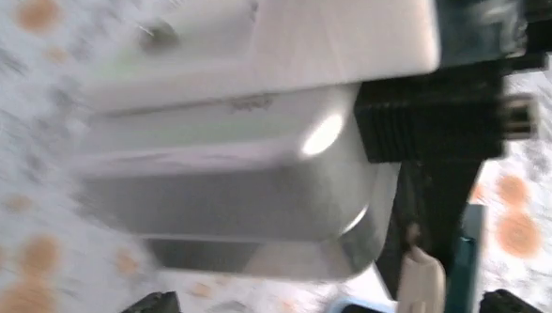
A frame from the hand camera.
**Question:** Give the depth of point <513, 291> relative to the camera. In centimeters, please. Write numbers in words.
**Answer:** thirty-one centimetres

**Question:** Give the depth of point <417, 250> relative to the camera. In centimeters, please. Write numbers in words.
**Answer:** eleven centimetres

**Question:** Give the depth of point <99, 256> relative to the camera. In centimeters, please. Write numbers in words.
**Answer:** thirty-four centimetres

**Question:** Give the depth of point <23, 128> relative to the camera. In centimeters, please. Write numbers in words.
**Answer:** thirty-eight centimetres

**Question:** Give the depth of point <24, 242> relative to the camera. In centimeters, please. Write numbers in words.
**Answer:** thirty-four centimetres

